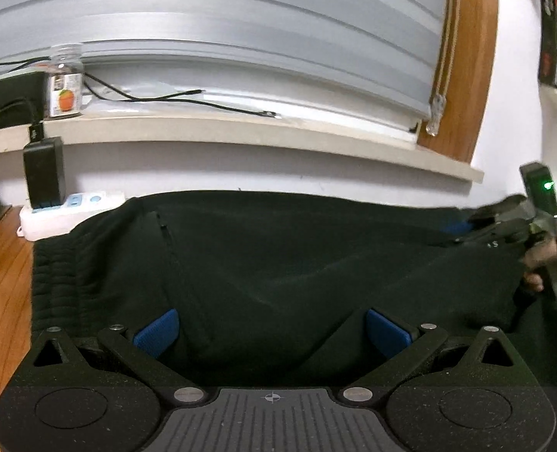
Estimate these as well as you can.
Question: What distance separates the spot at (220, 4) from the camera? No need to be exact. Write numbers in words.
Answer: Three hundred three millimetres.

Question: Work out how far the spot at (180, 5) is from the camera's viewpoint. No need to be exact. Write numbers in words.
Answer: Two hundred eighty-four millimetres.

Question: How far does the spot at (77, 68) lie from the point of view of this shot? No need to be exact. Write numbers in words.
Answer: Two hundred eighteen millimetres.

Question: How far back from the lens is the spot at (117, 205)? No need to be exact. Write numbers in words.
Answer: Two hundred fifty-six millimetres.

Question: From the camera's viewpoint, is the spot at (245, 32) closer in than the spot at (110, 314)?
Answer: No.

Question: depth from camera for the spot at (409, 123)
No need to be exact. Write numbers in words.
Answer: Five hundred forty-five millimetres.

